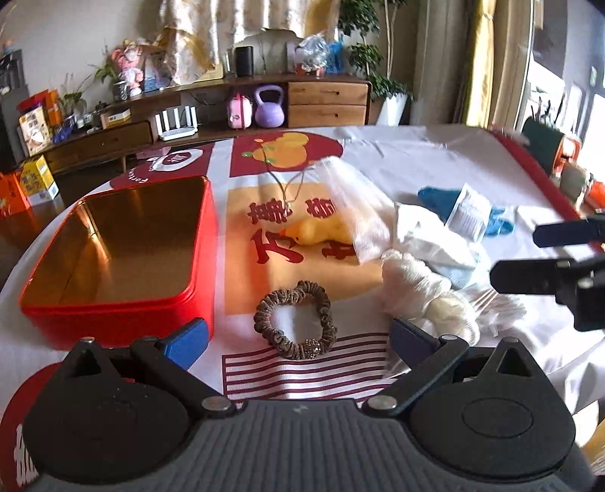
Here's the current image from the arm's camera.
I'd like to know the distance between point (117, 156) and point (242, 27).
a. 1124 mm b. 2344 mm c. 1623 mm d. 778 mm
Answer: a. 1124 mm
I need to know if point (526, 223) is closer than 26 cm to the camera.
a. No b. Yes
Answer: a. No
